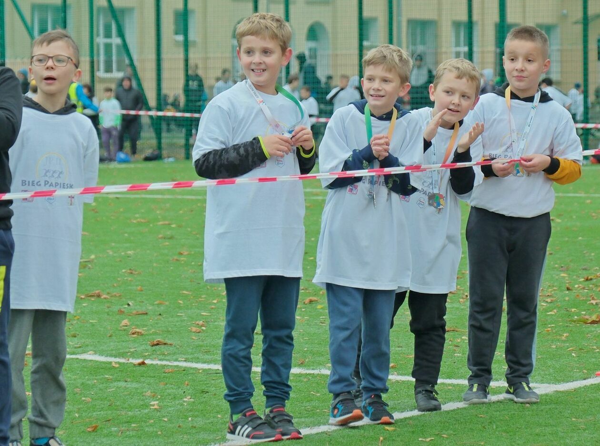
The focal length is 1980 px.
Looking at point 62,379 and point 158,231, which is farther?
point 158,231

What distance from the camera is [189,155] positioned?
48.7 m

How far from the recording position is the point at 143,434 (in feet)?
30.5

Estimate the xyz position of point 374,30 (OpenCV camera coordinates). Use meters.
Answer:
(1.86, -4.82, 49.57)

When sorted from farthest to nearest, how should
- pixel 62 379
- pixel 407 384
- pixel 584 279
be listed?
pixel 584 279
pixel 407 384
pixel 62 379

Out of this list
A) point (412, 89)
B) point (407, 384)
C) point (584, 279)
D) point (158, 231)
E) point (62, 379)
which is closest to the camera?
point (62, 379)

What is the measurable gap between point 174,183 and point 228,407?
4.40ft

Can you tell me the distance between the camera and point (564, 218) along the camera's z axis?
2652 cm

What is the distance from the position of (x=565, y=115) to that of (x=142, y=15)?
50.4 meters

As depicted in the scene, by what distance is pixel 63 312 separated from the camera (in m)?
8.66

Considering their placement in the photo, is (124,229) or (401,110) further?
(124,229)

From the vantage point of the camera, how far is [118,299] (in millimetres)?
16565

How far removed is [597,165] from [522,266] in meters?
33.0

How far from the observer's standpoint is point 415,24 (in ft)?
184

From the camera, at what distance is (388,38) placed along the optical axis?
146ft

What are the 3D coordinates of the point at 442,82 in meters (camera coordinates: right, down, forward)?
(0.73, -0.72, 10.12)

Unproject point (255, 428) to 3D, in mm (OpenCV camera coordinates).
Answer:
(-199, 929, 8934)

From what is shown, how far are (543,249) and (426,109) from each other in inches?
38.1

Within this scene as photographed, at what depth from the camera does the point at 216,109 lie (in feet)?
29.5

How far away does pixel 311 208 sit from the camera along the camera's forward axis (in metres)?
29.1

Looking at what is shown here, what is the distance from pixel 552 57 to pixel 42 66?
39480mm

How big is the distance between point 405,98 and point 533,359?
3440cm

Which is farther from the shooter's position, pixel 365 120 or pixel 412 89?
pixel 412 89
